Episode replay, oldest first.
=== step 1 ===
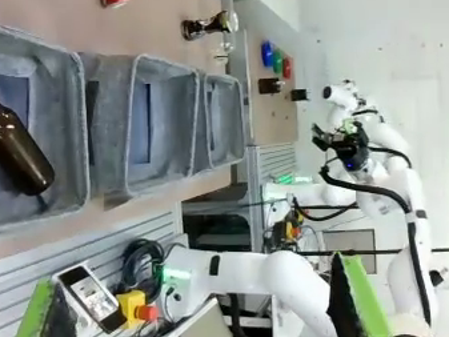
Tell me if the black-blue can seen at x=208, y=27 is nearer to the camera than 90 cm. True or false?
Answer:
False
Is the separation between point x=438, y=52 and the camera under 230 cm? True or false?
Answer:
False
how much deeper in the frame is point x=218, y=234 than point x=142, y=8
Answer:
Around 183.1 cm
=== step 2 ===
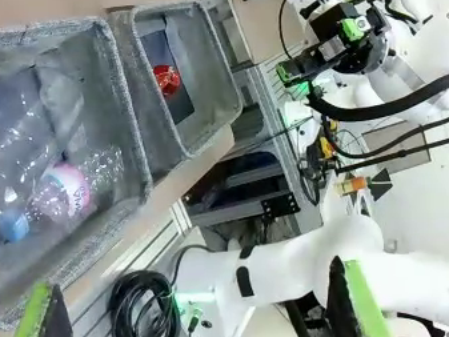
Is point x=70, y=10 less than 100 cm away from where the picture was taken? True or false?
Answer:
True
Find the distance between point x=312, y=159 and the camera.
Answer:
Around 204.9 cm
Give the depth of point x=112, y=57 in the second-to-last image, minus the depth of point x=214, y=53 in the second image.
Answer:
-16.3 cm
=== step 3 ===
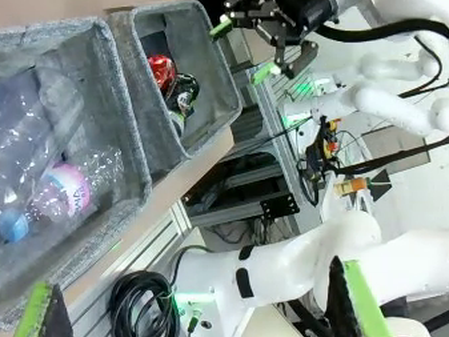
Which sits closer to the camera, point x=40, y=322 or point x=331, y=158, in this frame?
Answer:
Point x=40, y=322
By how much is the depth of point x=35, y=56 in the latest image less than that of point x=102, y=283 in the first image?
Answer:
56.6 cm
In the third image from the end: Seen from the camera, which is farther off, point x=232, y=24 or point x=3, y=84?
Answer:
Point x=232, y=24
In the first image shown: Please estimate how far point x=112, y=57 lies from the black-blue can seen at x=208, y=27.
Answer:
Around 48.0 cm
